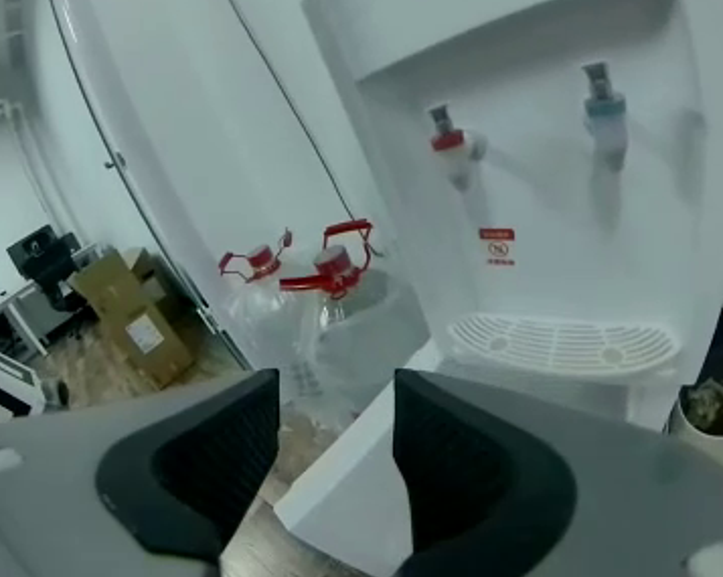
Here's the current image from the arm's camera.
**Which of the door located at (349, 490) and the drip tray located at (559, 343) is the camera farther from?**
door

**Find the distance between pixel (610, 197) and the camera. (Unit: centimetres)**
20.1

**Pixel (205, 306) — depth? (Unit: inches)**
31.5

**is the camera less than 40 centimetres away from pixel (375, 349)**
no

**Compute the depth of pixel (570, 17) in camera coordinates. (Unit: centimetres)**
12.2

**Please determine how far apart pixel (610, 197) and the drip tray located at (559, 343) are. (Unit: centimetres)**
14.5

